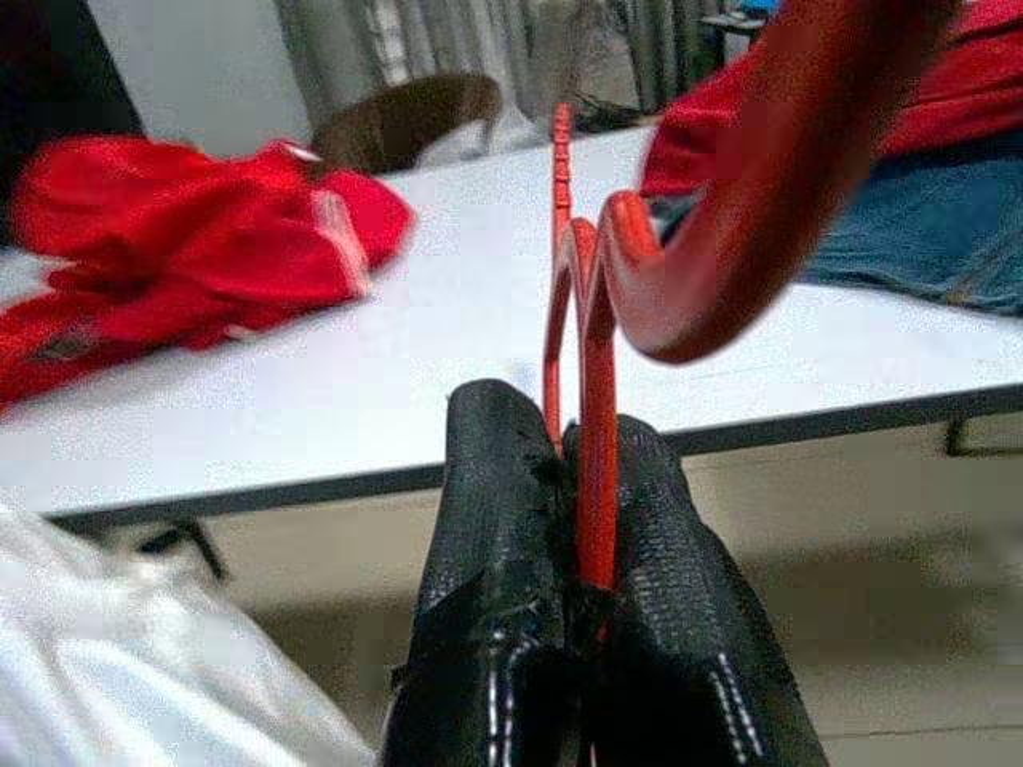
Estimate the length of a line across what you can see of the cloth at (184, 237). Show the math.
Real size: about 16.0 cm
Edge pixels: (157, 144), (215, 343)
Apparent size = sqrt((215 - 157)^2 + (343 - 144)^2) = 207 px
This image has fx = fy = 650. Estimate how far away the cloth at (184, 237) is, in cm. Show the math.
Distance = focal length * real size / apparent size = 650 * 16.0 / 207 = 50.2 cm
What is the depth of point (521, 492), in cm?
6.6
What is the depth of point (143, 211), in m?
0.460
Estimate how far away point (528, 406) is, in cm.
8.6
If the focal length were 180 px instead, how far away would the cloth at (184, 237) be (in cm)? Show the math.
Distance = focal length * real size / apparent size = 180 * 16.0 / 207 = 13.9 cm
